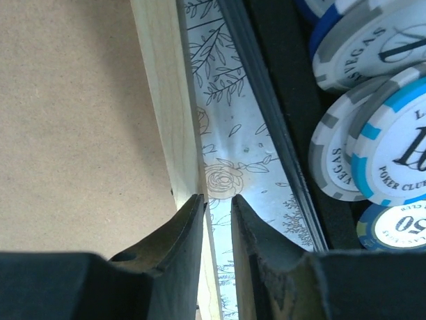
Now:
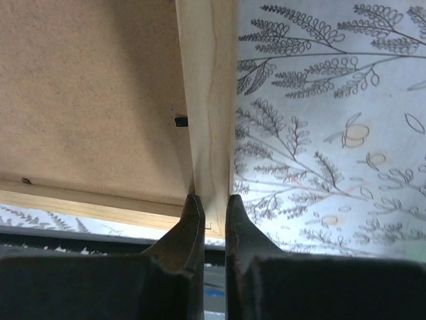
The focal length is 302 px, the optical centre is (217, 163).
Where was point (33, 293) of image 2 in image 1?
on the gripper
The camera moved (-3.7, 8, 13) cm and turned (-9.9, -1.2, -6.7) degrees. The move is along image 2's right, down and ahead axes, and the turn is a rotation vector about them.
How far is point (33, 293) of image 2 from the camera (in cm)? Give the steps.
Match in image 1: it moves with the camera, so can't triangulate
Depth ≈ 3.1 cm
